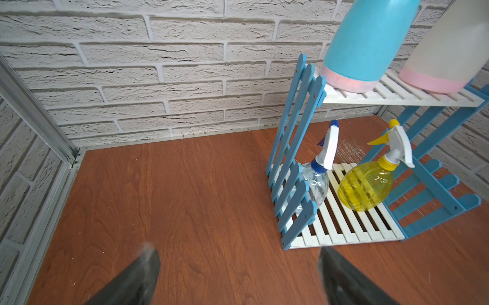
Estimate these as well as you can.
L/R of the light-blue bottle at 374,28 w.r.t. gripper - right
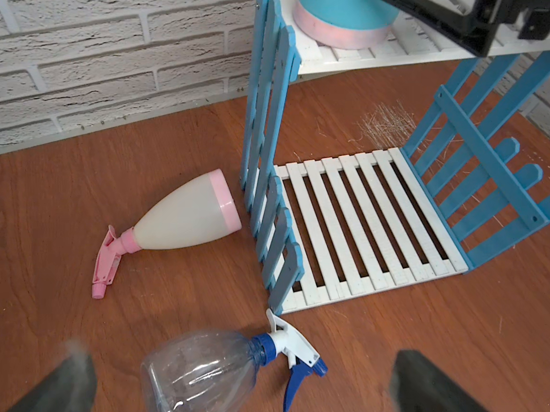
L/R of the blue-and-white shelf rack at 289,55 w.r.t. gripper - right
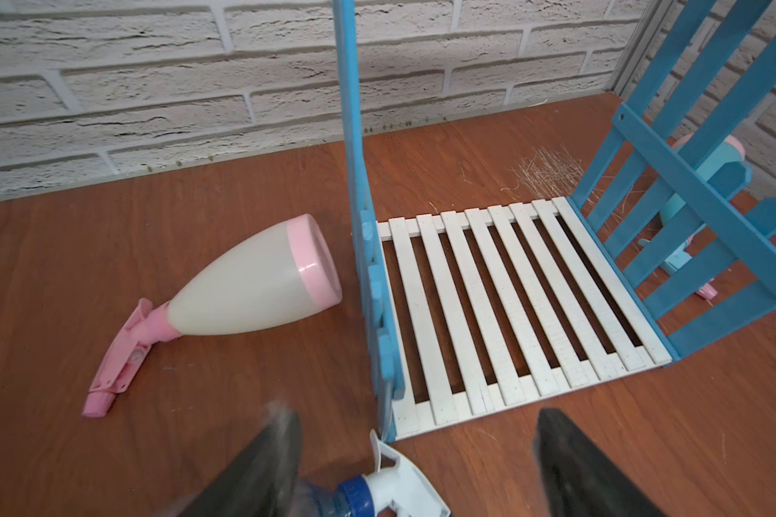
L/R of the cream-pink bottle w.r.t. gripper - left
